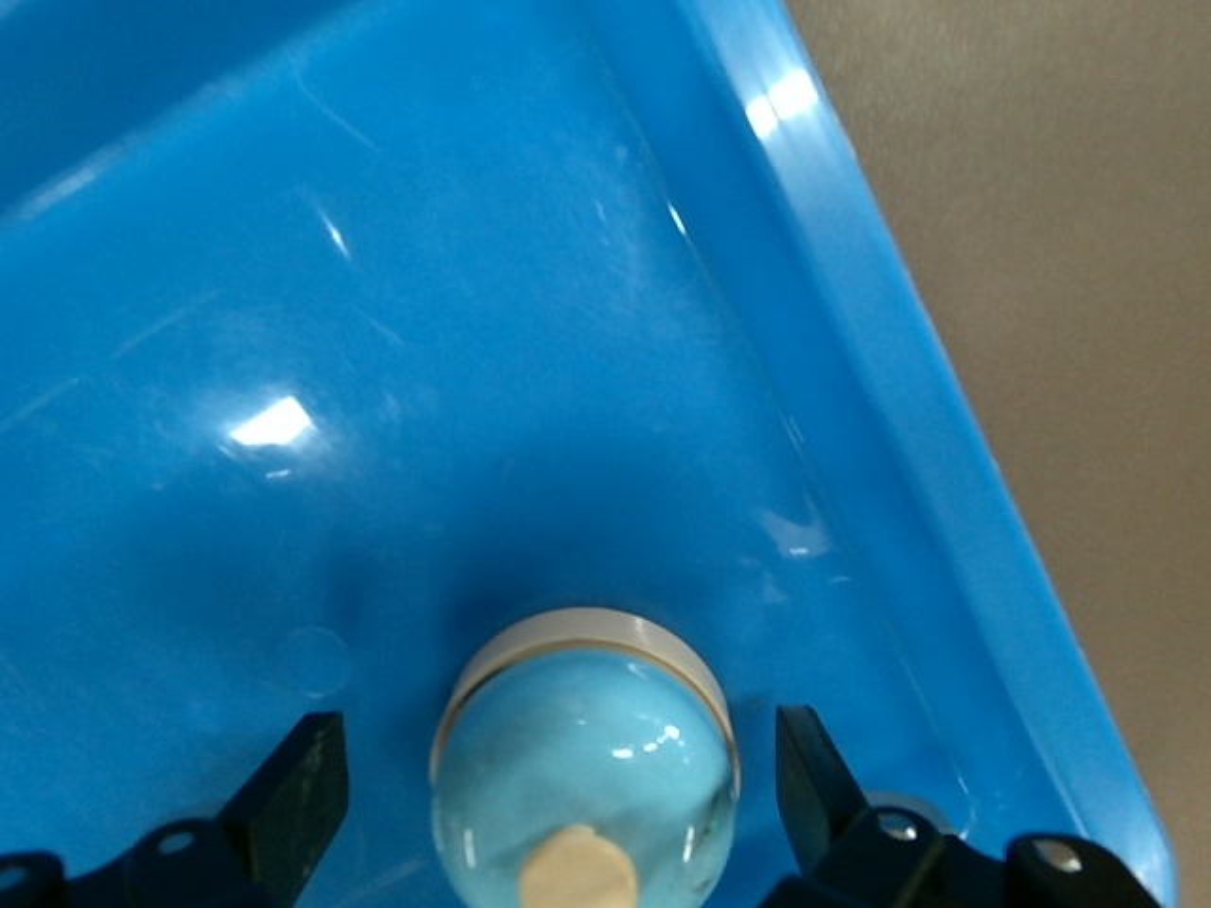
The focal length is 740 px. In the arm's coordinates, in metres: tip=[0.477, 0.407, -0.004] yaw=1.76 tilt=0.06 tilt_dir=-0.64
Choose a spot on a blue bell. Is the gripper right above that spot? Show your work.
Blue bell: at (585, 750)
Spot straight below the gripper: (561, 723)
Gap right in the image: about 0.008 m
Gap up in the image: about 0.016 m (measured parallel to the ground, though from here the point appears below the landing spot)
Image right, in the arm's axes = (cos(yaw), sin(yaw)) = (cos(1.76), sin(1.76)) = (-0.188, 0.982)
Image up, in the arm's axes = (-sin(yaw), cos(yaw)) = (-0.982, -0.188)
Move = gap right * image right + gap up * image up = 0.008 * (-0.188, 0.982) + 0.016 * (-0.982, -0.188) = (-0.017, 0.005) m
Target = tip + move = (0.477, 0.407) + (-0.017, 0.005) = (0.460, 0.412) m
Distance to move = sqrt((-0.017)^2 + 0.005^2) = 0.018 m
Lined up (within 0.02 m)? 0.018 < 0.02, so yes
